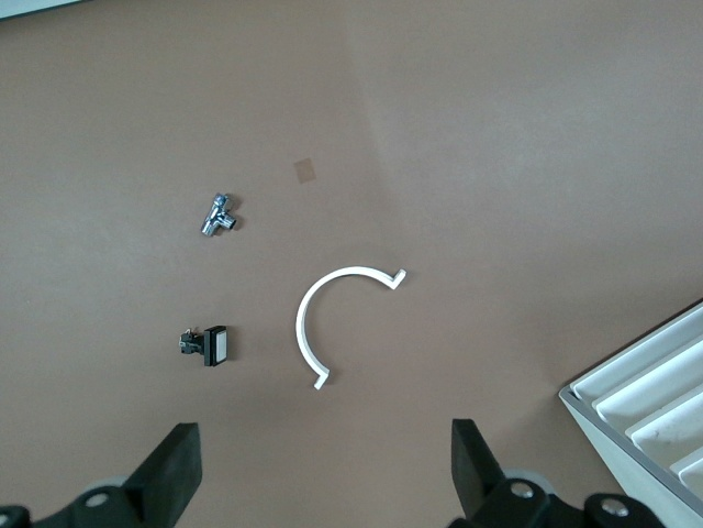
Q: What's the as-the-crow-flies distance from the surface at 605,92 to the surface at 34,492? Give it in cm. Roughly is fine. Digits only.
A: 98
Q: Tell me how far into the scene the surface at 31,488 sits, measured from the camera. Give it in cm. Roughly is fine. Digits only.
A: 62
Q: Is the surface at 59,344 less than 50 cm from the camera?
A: nope
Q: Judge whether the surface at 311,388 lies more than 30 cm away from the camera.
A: yep
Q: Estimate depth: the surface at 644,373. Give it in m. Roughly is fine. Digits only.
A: 0.50
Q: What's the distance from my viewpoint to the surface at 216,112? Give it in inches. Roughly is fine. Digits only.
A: 23
